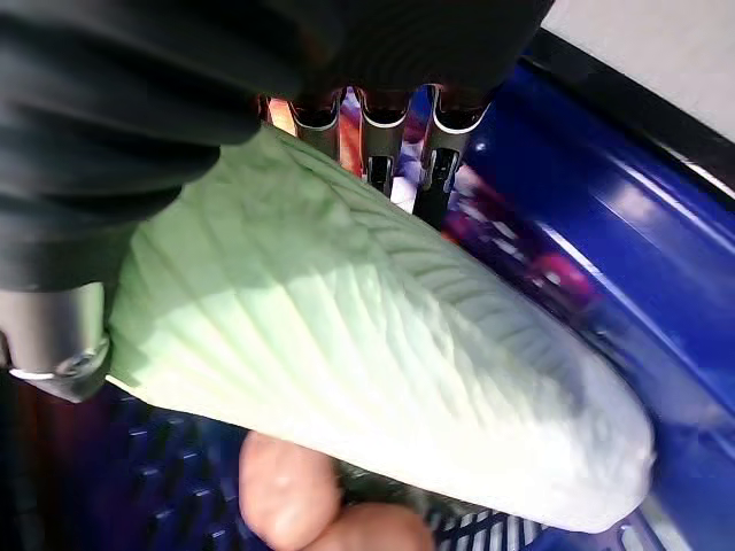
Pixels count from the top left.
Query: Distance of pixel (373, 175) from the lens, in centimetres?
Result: 14.2 cm or so.
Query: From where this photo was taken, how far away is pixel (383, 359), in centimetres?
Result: Depth: 9.9 cm.
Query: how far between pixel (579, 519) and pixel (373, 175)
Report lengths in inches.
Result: Straight line: 5.8 in.
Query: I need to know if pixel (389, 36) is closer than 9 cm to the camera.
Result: yes
